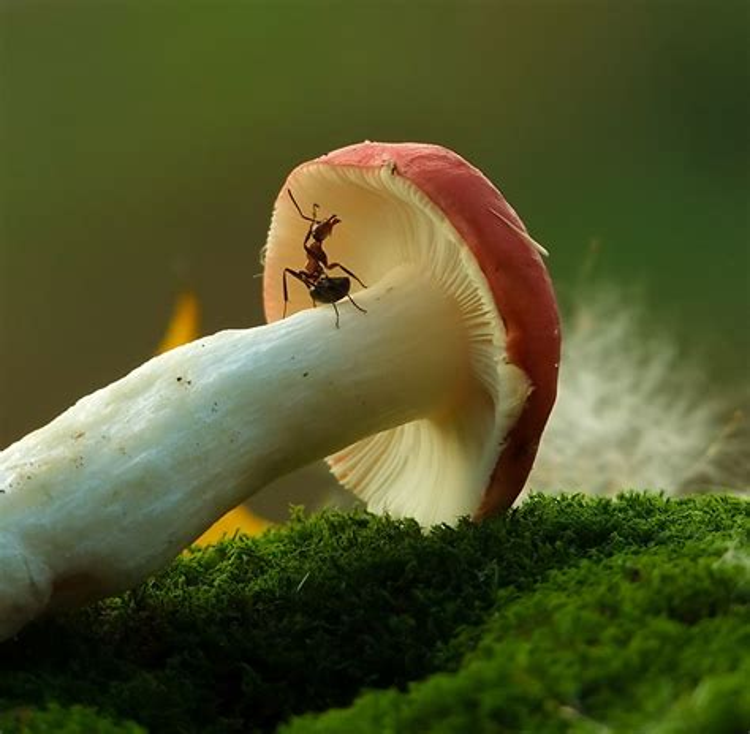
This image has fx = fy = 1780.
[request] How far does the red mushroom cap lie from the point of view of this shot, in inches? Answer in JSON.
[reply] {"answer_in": 4.9}
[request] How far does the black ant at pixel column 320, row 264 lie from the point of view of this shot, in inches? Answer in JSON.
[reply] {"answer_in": 5.5}
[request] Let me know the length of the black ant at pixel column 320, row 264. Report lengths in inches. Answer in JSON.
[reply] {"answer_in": 0.4}
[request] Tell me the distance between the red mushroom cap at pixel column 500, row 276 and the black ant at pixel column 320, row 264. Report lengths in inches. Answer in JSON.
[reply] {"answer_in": 0.8}
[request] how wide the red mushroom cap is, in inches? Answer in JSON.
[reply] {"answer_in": 1.0}
